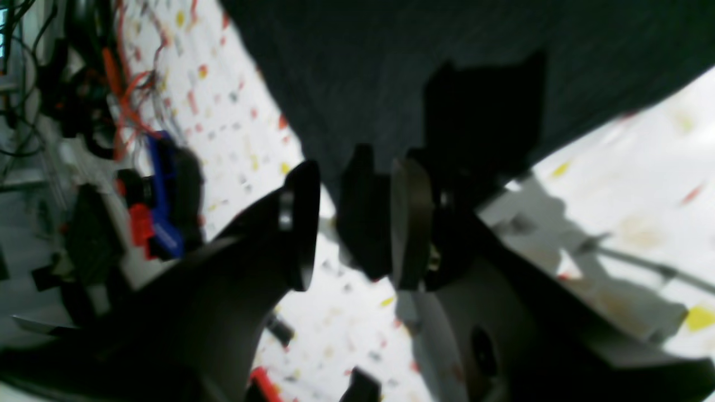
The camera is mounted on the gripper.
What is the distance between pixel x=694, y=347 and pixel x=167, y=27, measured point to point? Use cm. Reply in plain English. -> About 36.4 centimetres, straight-line.
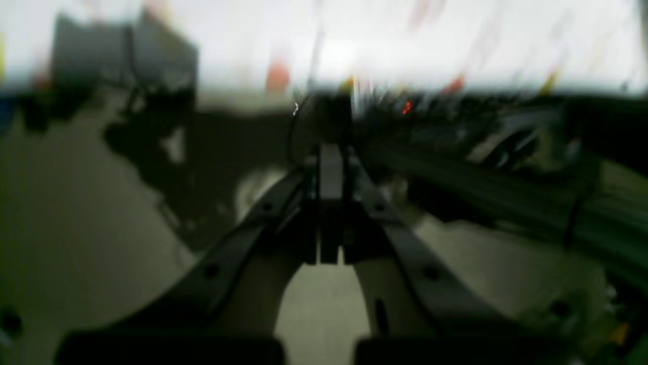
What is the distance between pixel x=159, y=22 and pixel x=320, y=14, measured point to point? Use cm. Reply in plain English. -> About 6.3 centimetres, straight-line.
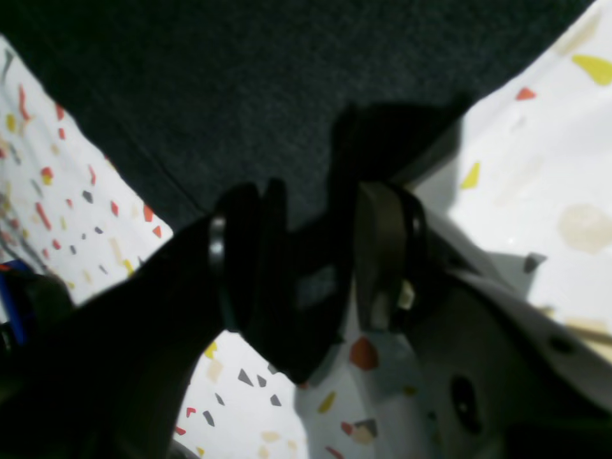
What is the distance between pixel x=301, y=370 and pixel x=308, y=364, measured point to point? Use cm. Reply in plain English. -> About 0.5 centimetres, straight-line.
